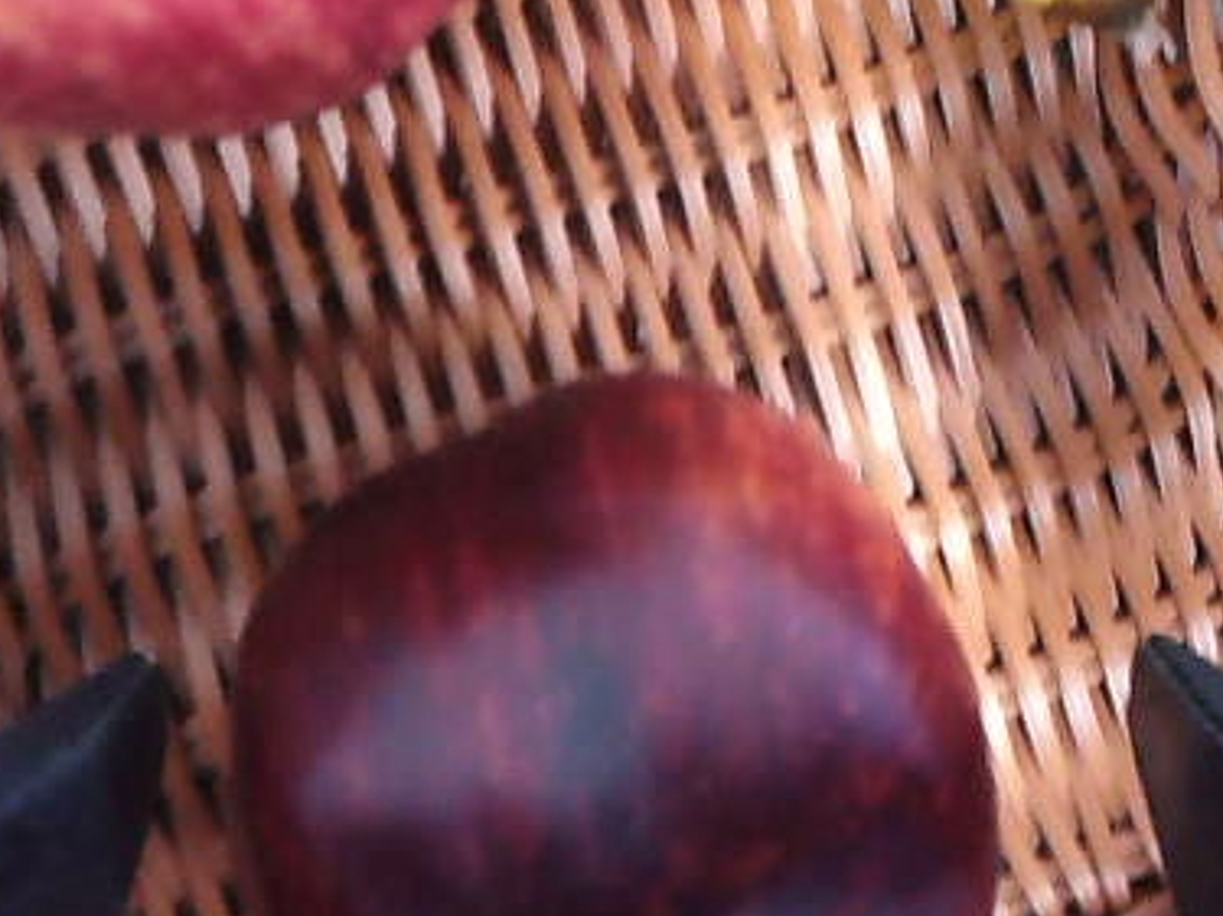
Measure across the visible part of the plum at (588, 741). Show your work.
Actual size ≈ 5.6 cm
Edges: (233, 741), (986, 741)
Apparent size = 986 - 233 = 753 px
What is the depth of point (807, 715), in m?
0.098
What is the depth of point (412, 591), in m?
0.105
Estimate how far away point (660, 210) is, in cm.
16.1
